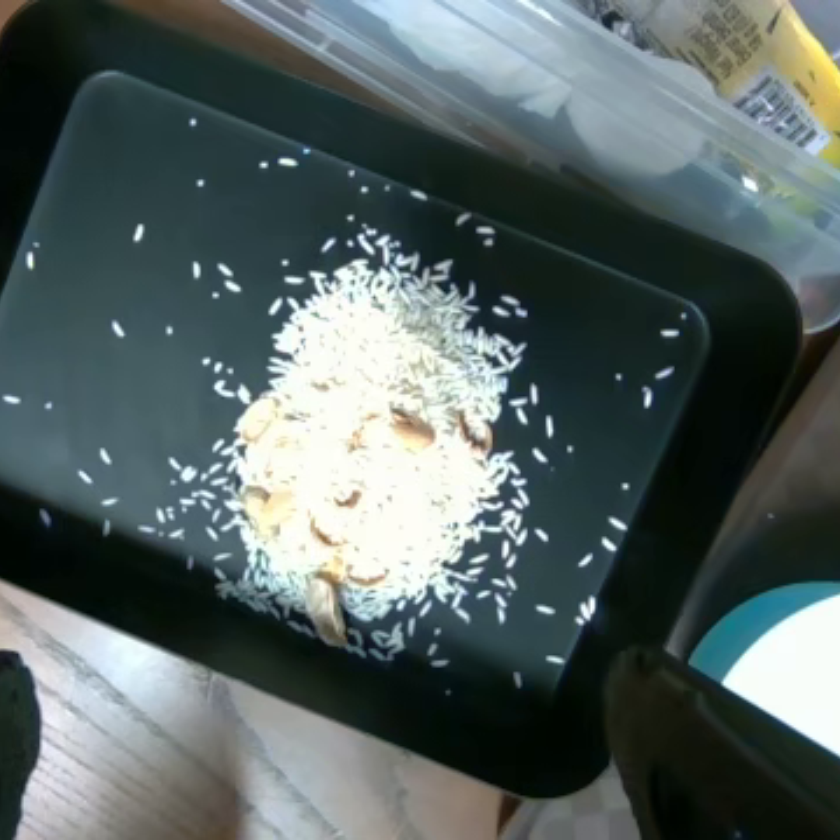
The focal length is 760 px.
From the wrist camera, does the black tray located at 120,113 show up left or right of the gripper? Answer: Left.
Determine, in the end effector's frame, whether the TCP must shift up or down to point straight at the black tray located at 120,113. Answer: Up.
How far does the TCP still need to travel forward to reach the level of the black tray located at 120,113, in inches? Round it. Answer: Roughly 9in.
